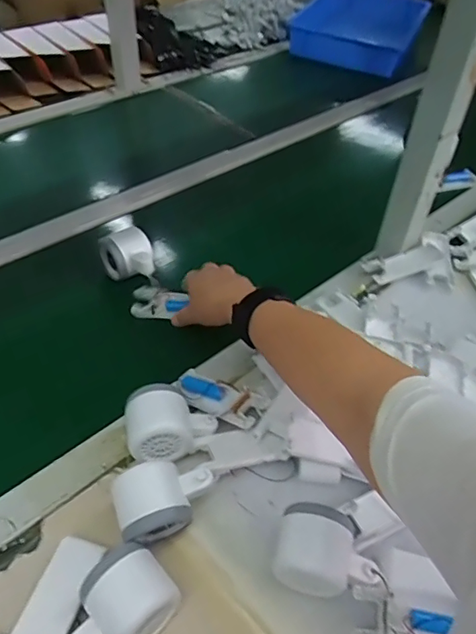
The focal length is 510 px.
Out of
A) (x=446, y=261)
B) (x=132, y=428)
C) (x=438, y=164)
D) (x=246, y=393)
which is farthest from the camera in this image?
(x=446, y=261)

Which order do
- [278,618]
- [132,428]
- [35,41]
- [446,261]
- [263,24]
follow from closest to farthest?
1. [278,618]
2. [132,428]
3. [446,261]
4. [35,41]
5. [263,24]

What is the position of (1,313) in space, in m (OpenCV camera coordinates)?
(-0.293, -0.005, 0.628)

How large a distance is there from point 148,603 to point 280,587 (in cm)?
10.9

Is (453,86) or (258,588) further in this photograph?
(453,86)

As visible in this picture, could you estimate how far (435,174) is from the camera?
1.975 ft

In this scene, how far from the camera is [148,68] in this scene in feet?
3.374

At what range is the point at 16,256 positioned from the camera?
637mm

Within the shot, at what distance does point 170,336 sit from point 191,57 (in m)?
0.741

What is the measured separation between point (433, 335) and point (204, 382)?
26.8cm

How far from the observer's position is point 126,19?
2.943ft

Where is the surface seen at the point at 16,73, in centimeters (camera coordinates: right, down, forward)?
(-40.1, -44.1, 91.9)

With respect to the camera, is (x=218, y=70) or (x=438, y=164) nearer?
(x=438, y=164)

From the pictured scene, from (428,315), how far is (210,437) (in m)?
0.295

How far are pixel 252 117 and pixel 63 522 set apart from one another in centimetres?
89.2

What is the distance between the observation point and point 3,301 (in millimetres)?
629

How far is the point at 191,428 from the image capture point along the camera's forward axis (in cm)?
46.7

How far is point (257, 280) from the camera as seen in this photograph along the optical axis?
0.733 m

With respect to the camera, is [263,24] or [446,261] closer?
[446,261]

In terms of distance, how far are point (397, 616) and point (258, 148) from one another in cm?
70.8

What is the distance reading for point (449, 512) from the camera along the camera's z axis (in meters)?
0.282

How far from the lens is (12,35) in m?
0.991

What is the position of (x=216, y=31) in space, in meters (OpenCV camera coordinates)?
(-0.051, -0.671, 1.191)
